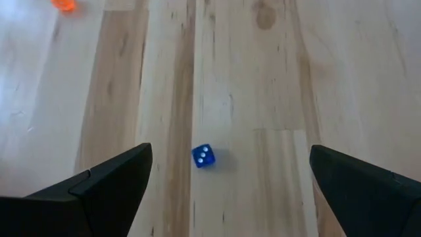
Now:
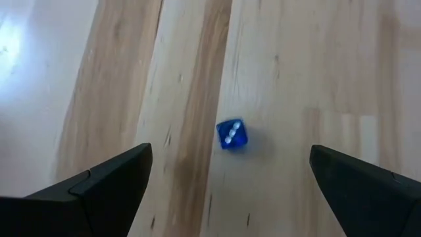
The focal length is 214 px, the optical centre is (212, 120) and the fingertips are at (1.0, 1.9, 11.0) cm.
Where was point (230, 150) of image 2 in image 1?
[203, 169]
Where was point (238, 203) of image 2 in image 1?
[214, 208]
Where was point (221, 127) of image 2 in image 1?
[195, 151]
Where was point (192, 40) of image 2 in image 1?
[167, 89]
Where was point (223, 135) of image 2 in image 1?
[196, 157]
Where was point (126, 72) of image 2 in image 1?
[120, 121]
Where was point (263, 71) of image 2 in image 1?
[222, 106]
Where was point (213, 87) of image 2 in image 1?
[187, 123]
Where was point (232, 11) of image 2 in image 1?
[195, 64]
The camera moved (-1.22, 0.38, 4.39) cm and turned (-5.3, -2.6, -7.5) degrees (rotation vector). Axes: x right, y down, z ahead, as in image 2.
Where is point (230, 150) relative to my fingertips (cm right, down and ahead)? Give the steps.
Same point in image 1: (203, 169)
Lens distortion: small
Corrected for the turn = (203, 169) rotated by (5.3, 2.6, 7.5) degrees = (208, 148)
Parallax in x = 208 − 230 = -22 px
Pixels from centre = 208 − 212 = -4 px
Depth = (focal length × move right − pixels from centre × move ahead) / parallax = (214 × (-1.22) − (-4) × 4.39) / (-22) = (-261.08 − (-17.56)) / (-22) = -243.52 / (-22) = 11.1 cm
Right of the camera = (x − centre x) × depth / focal length = (230 − 212) × 11.1 / 214 = 0.9 cm
Down from the camera = (y − centre y) × depth / focal length = (150 − 120) × 11.1 / 214 = 1.6 cm
Offset = (right, down, depth) − fingertips = (0.9, 1.6, 11.1) − (1.0, 1.9, 11.0) = (-0.1, -0.3, 0.1) cm
Would the fingertips close on that exact spot? yes
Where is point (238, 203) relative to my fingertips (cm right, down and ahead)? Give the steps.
Same point in image 1: (214, 208)
Lens distortion: small
Corrected for the turn = (214, 208) rotated by (5.3, 2.6, 7.5) degrees = (214, 186)
Parallax in x = 214 − 238 = -24 px
Pixels from centre = 214 − 212 = 2 px
Depth = (focal length × move right − pixels from centre × move ahead) / parallax = (214 × (-1.22) − 2 × 4.39) / (-24) = (-261.08 − 8.78) / (-24) = -269.86 / (-24) = 11.2 cm
Right of the camera = (x − centre x) × depth / focal length = (238 − 212) × 11.2 / 214 = 1.4 cm
Down from the camera = (y − centre y) × depth / focal length = (203 − 120) × 11.2 / 214 = 4.3 cm
Offset = (right, down, depth) − fingertips = (1.4, 4.3, 11.2) − (1.0, 1.9, 11.0) = (0.4, 2.4, 0.2) cm
Would the fingertips close on that exact spot? no
